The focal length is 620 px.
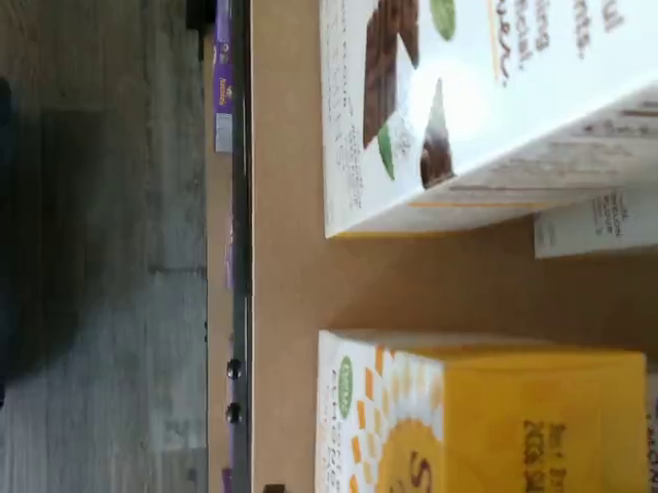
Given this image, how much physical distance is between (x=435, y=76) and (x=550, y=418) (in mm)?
74

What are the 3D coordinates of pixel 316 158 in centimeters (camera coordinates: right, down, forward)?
(-0.9, -4.1, 25.4)

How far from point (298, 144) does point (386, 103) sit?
9.3 centimetres

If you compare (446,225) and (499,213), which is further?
(446,225)

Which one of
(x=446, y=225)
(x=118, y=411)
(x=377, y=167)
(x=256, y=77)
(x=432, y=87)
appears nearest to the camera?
(x=432, y=87)

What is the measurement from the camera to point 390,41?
160 mm

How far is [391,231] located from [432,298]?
0.137ft

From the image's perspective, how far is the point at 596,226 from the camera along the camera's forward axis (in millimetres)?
232

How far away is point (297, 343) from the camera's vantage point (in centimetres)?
24.7

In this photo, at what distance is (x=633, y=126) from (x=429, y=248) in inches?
6.75

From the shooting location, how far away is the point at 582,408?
4.86 inches

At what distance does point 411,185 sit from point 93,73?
3.011 feet

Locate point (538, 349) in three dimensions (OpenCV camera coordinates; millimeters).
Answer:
(45, 21, 141)

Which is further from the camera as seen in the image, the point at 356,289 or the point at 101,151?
the point at 101,151

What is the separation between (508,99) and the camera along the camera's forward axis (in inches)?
4.09

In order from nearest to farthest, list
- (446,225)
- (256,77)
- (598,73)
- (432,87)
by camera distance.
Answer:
(598,73) → (432,87) → (446,225) → (256,77)

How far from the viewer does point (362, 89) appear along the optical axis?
0.614 feet

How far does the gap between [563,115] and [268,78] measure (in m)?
0.18

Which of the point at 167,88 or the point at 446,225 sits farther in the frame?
the point at 167,88

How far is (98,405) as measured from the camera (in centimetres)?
90.6

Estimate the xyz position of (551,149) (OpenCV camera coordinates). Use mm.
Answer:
(36, -18, 103)

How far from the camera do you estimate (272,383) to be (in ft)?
0.80

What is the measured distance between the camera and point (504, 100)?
10.5 cm
